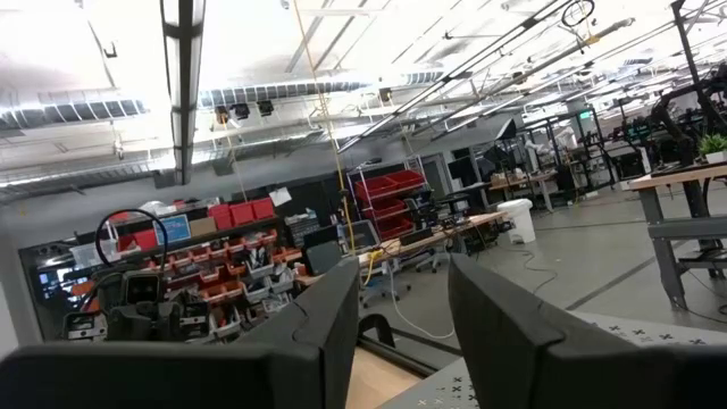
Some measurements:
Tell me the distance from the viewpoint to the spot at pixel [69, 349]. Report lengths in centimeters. 3.5
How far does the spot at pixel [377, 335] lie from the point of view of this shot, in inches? 32.6
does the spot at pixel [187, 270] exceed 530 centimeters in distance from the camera no
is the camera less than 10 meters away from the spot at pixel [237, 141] yes
